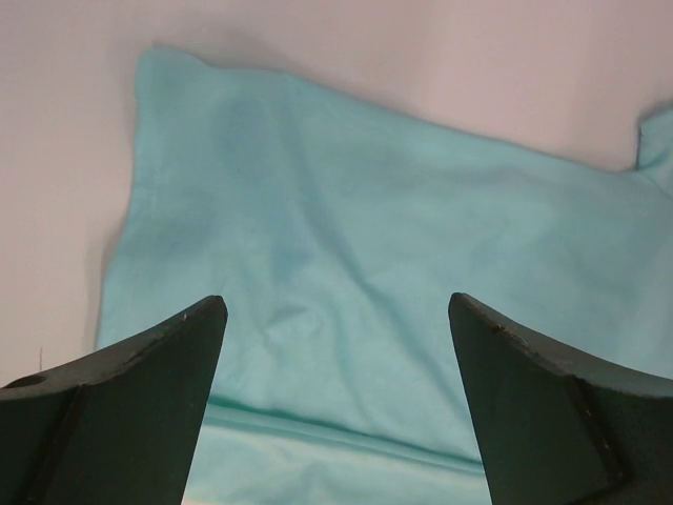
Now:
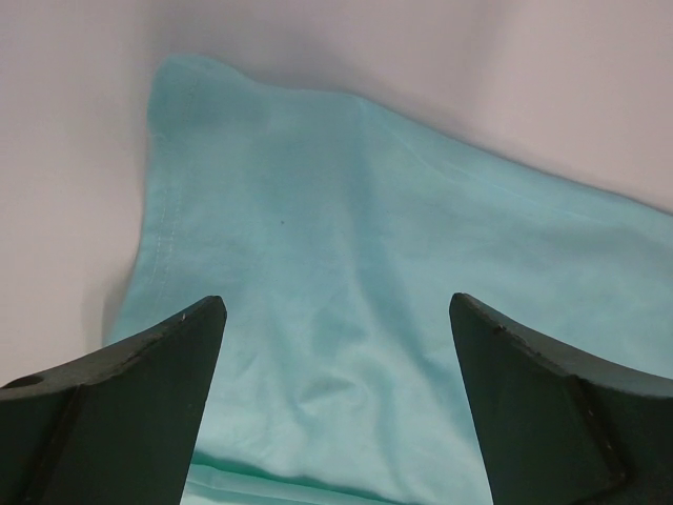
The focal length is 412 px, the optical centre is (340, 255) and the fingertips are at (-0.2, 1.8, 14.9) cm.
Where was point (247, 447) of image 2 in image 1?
[225, 378]
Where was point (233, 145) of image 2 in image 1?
[198, 114]
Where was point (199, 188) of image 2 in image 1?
[174, 149]
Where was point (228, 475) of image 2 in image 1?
[214, 407]
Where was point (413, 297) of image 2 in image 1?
[348, 228]
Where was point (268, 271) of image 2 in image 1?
[231, 212]
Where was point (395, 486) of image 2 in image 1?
[361, 417]
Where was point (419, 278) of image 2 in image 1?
[350, 212]
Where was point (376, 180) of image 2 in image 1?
[307, 135]
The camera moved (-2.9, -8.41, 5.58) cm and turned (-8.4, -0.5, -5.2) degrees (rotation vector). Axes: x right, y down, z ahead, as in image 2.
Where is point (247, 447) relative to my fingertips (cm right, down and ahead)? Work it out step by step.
In image 1: (225, 378)
Lens distortion: small
With the camera's turn undone = (225, 378) rotated by (8.4, 0.5, 5.2) degrees = (225, 304)
Disparity in y = 304 - 447 = -143 px
Pixels from centre = 304 - 255 = 49 px
Depth = (focal length * move down - pixels from centre * move ahead) / disparity = (412 * (-8.41) - 49 * 5.58) / (-143) = (-3464.92 - 273.42) / (-143) = -3738.34 / (-143) = 26.1 cm
Right of the camera = (x - centre x) * depth / focal length = (247 - 340) * 26.1 / 412 = -5.9 cm
Down from the camera = (y - centre y) * depth / focal length = (447 - 255) * 26.1 / 412 = 12.2 cm
Offset = (right, down, depth) - fingertips = (-5.9, 12.2, 26.1) - (-0.2, 1.8, 14.9) = (-5.7, 10.4, 11.2) cm
Between the fingers? no
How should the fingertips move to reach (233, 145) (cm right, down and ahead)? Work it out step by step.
In image 1: (198, 114)
Lens distortion: small
With the camera's turn undone = (198, 114) rotated by (8.4, 0.5, 5.2) degrees = (210, 30)
Disparity in y = 30 - 145 = -115 px
Pixels from centre = 30 - 255 = -225 px
Depth = (focal length * move down - pixels from centre * move ahead) / disparity = (412 * (-8.41) - (-225) * 5.58) / (-115) = (-3464.92 - (-1255.5)) / (-115) = -2209.42 / (-115) = 19.2 cm
Right of the camera = (x - centre x) * depth / focal length = (233 - 340) * 19.2 / 412 = -5.0 cm
Down from the camera = (y - centre y) * depth / focal length = (145 - 255) * 19.2 / 412 = -5.1 cm
Offset = (right, down, depth) - fingertips = (-5.0, -5.1, 19.2) - (-0.2, 1.8, 14.9) = (-4.8, -6.9, 4.3) cm
Between the fingers? no
